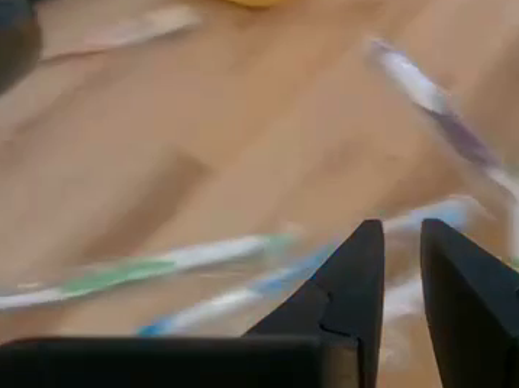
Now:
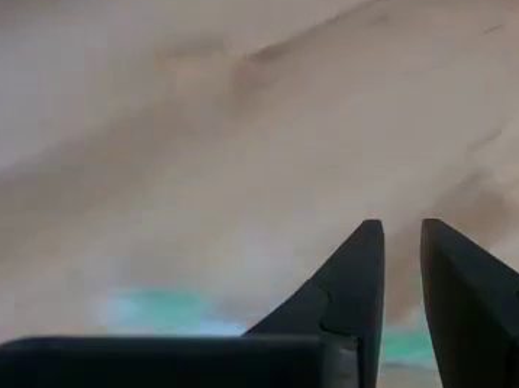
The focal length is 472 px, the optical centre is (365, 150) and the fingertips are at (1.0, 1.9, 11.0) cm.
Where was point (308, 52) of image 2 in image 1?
[56, 116]
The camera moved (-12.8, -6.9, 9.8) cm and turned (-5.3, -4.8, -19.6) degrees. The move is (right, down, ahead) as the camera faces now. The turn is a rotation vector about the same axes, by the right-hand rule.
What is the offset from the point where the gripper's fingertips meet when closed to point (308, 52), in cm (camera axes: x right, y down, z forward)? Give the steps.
Match in image 1: (56, 116)
Lens distortion: small
Corrected for the turn = (56, 116) rotated by (5.3, 4.8, 19.6) degrees = (139, -18)
Parallax in x = 139 - 308 = -169 px
Pixels from centre = 139 - 365 = -226 px
Depth = (focal length × move right - pixels from centre × move ahead) / parallax = (472 × (-12.8) - (-226) × 9.8) / (-169) = (-6041.6 - (-2214.8)) / (-169) = -3826.8 / (-169) = 22.6 cm
Right of the camera = (x - centre x) × depth / focal length = (308 - 365) × 22.6 / 472 = -2.7 cm
Down from the camera = (y - centre y) × depth / focal length = (52 - 150) × 22.6 / 472 = -4.7 cm
From the fingertips = (right, down, depth) - fingertips = (-2.7, -4.7, 22.6) - (1.0, 1.9, 11.0) = (-3.7, -6.6, 11.6) cm
Between the fingers? no
